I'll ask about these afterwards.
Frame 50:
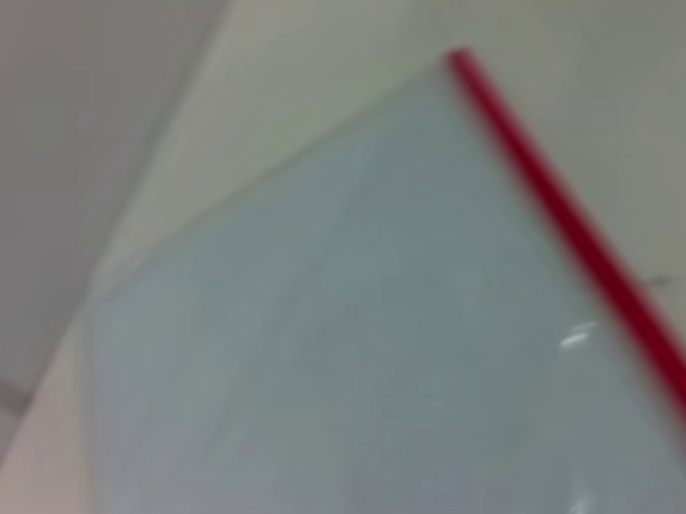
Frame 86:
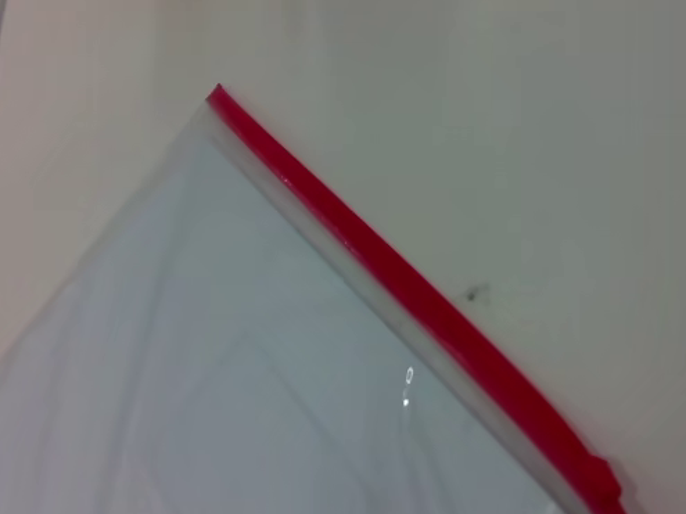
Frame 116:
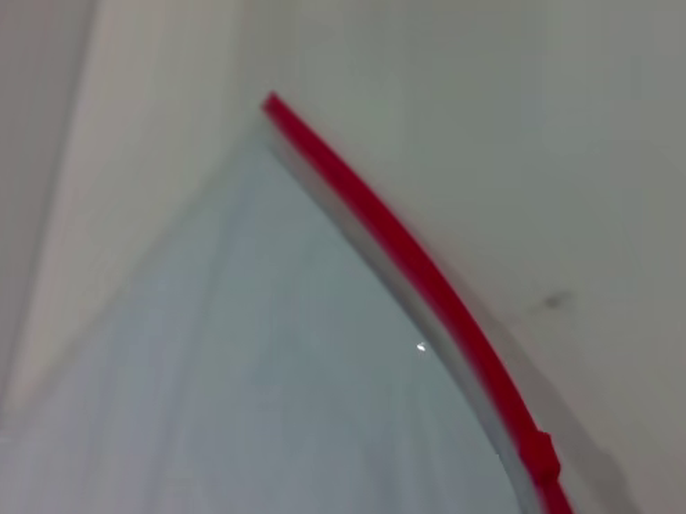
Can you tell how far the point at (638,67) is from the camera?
0.227 m
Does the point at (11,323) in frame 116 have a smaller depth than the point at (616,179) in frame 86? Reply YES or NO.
NO
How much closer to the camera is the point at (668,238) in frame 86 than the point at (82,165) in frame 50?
0.232 m
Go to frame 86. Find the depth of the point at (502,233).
0.223 m
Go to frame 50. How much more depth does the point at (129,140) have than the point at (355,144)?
0.104 m
